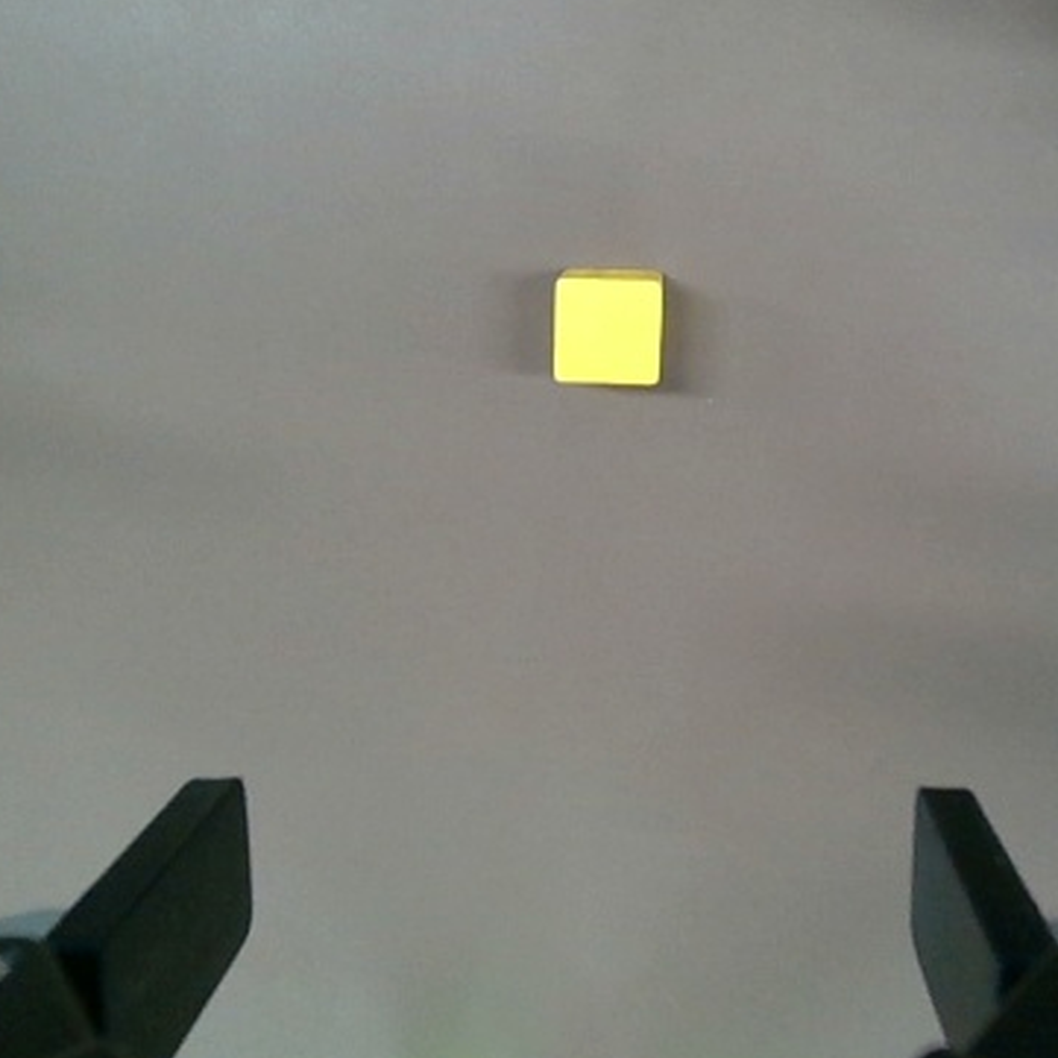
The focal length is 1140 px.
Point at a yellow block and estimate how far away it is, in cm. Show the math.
Location: (605, 329)
Endpoints: (552, 329), (666, 329)
Span in the image = 666 - 552 = 114 px
True span ≈ 5.3 cm
Depth = focal length × true span / span in the image = 1140 × 5.3 / 114 = 53.0 cm
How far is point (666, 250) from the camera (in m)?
0.57
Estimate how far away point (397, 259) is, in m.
0.58
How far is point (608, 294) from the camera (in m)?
0.53
